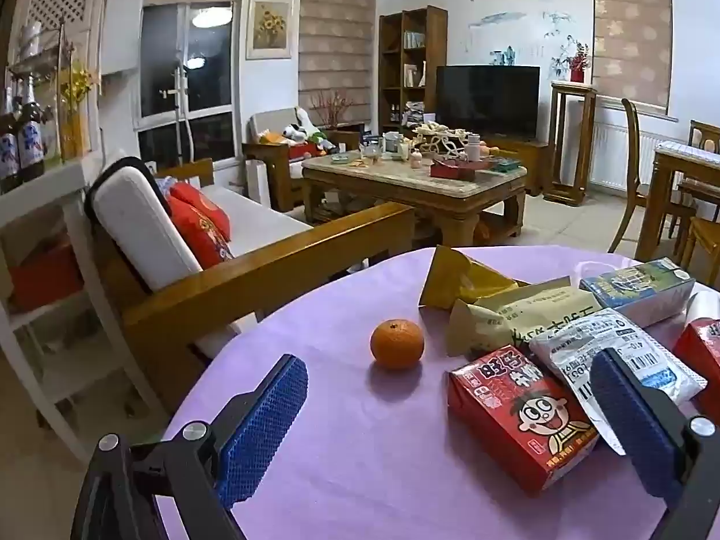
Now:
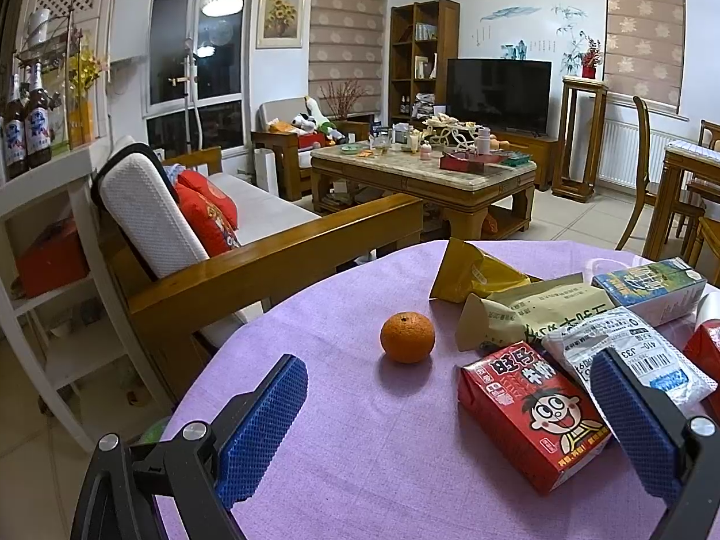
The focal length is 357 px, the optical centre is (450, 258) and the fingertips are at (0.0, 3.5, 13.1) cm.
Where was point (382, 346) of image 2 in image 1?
[373, 353]
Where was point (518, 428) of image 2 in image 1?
[506, 430]
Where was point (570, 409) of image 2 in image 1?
[557, 411]
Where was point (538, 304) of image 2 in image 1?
[526, 308]
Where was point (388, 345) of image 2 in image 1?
[379, 351]
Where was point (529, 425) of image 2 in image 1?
[517, 427]
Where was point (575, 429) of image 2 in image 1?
[563, 430]
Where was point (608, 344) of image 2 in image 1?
[597, 345]
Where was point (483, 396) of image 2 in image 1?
[472, 400]
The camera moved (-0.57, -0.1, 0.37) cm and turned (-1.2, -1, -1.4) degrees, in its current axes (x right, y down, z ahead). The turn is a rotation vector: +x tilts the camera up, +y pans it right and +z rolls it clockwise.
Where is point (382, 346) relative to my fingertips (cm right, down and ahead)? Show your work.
Match in image 1: (373, 353)
Lens distortion: small
Corrected for the turn = (373, 353) rotated by (1.2, 1, 1.4) degrees = (378, 343)
Shift in x = 378 - 382 = -4 px, too small to triangulate
Depth ≈ 24.5 cm
Right of the camera ≈ -4.8 cm
Down from the camera ≈ 6.2 cm
From the fingertips = (right, down, depth) - fingertips = (-4.8, 6.2, 24.5) - (0.0, 3.5, 13.1) = (-4.8, 2.7, 11.4) cm
Between the fingers? no
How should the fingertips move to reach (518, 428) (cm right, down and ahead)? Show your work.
Match in image 1: (506, 430)
Lens distortion: too large to triangulate
Depth ≈ 16.3 cm
Right of the camera ≈ 3.4 cm
Down from the camera ≈ 8.5 cm
From the fingertips = (right, down, depth) - fingertips = (3.4, 8.5, 16.3) - (0.0, 3.5, 13.1) = (3.4, 5.0, 3.2) cm
Between the fingers? no
